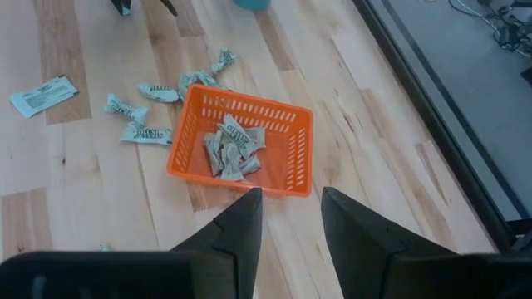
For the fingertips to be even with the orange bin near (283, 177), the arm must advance 0.224 m.
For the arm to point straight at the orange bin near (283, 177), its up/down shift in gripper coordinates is 0.100 m down.
